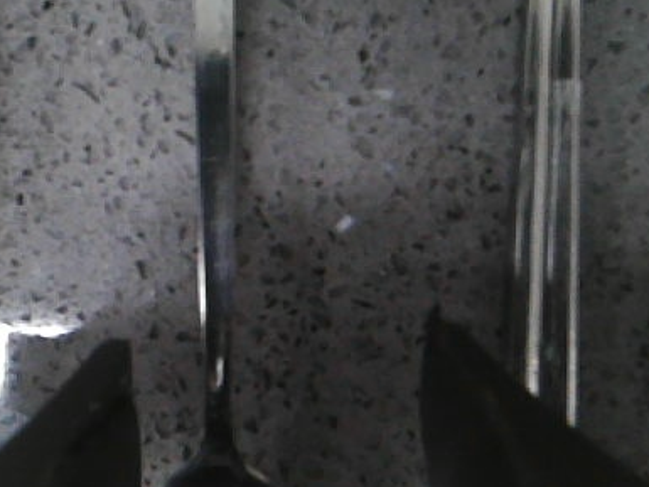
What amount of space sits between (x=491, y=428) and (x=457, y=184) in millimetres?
68

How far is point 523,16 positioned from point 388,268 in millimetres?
51

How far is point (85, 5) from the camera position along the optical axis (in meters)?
0.141

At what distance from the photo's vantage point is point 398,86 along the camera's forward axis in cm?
14.7

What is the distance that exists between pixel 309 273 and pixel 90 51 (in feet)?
0.182

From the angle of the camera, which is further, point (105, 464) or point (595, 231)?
point (595, 231)

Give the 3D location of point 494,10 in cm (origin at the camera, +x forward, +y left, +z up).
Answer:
(14.7, -3.0, 4.1)

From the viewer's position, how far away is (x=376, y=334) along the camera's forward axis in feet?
0.493

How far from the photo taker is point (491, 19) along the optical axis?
14.7 cm

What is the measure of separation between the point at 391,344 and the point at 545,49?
0.191 ft

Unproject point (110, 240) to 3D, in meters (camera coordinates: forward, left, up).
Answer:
(0.146, 0.038, 0.001)

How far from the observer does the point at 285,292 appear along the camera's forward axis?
0.149m

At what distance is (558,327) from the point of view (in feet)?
0.498

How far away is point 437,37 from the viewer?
5.76 inches

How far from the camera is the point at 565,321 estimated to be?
15.2 centimetres

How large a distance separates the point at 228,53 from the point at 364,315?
0.052 m

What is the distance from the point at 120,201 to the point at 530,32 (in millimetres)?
78

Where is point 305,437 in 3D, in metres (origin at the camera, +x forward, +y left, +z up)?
(0.151, 0.003, -0.034)

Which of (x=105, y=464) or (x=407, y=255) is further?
(x=407, y=255)

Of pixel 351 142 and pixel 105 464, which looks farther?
pixel 351 142

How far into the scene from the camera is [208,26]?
14.1cm
